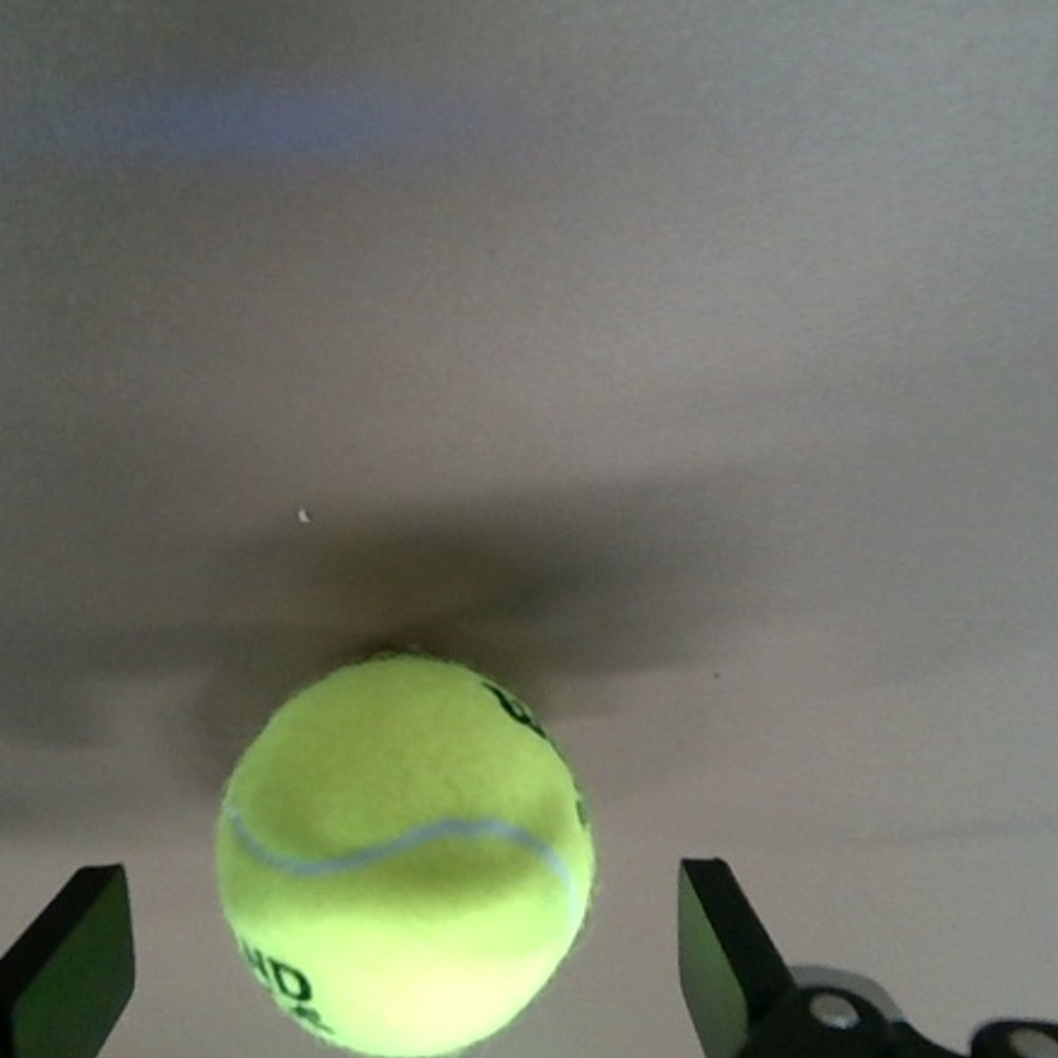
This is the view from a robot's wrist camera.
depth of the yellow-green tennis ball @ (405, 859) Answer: 140 millimetres
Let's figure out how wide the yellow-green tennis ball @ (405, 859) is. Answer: 61 millimetres
